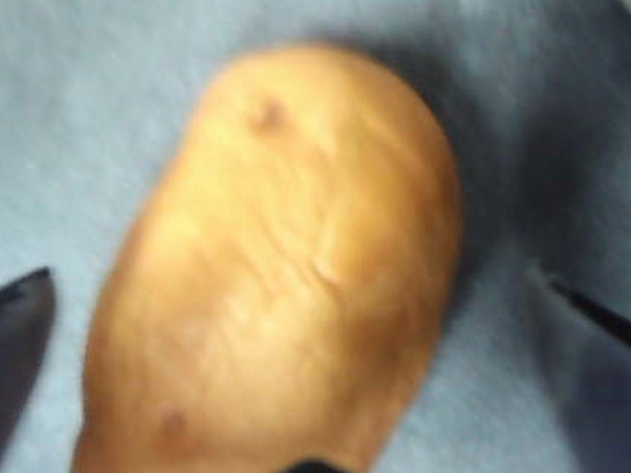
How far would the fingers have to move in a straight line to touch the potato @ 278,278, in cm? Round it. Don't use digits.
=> three centimetres
